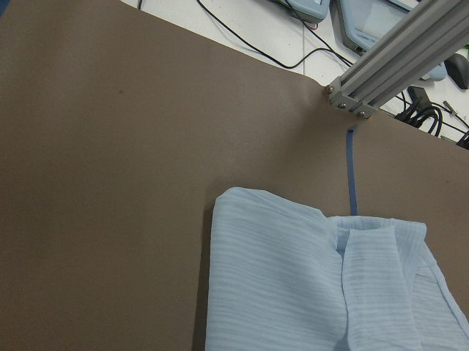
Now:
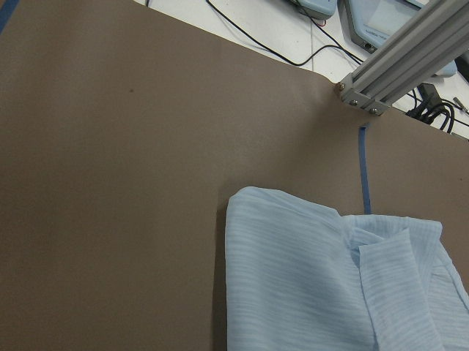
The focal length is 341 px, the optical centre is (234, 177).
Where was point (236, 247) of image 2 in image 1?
[220, 247]
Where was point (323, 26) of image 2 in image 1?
[315, 29]
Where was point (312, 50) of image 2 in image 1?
[303, 53]
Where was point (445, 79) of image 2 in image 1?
[435, 82]
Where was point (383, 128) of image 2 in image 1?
[371, 131]
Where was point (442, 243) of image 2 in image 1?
[426, 243]
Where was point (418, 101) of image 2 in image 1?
[407, 104]
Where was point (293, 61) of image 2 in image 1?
[284, 63]
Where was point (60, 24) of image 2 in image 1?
[51, 26]
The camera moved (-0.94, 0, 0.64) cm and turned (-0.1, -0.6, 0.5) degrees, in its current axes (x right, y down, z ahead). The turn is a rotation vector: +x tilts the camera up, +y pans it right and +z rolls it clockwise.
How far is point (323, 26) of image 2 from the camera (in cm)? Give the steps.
In image 1: (315, 29)
Lens distortion: small
With the camera's turn undone = (315, 29) rotated by (0.1, 0.6, -0.5) degrees = (318, 27)
Disparity in x = 318 - 323 = -5 px, too small to triangulate
Depth by eye ≈ 68.8 cm
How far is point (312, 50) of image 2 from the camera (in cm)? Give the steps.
In image 1: (303, 53)
Lens distortion: small
With the camera's turn undone = (303, 53) rotated by (0.1, 0.6, -0.5) degrees = (306, 51)
Disparity in x = 306 - 312 = -6 px, too small to triangulate
Depth by eye ≈ 64.2 cm
